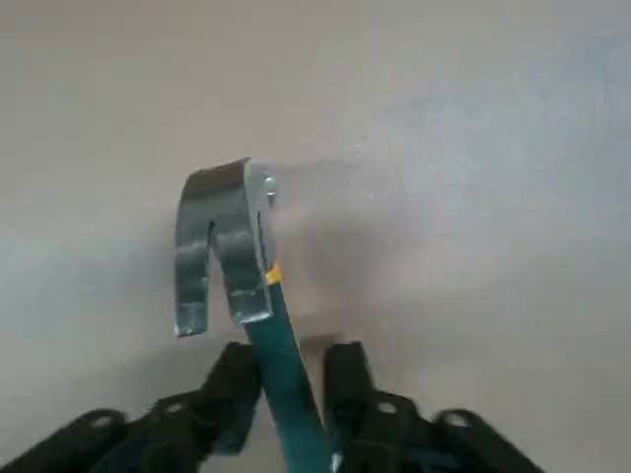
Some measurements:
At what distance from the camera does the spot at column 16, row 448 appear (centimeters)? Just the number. 19.6
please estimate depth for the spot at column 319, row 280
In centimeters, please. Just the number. 18.8
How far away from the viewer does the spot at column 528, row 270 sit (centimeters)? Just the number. 18.6
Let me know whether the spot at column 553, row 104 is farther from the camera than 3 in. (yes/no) Yes
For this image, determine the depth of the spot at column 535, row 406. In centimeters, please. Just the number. 18.9
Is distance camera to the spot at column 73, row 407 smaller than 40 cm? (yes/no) Yes
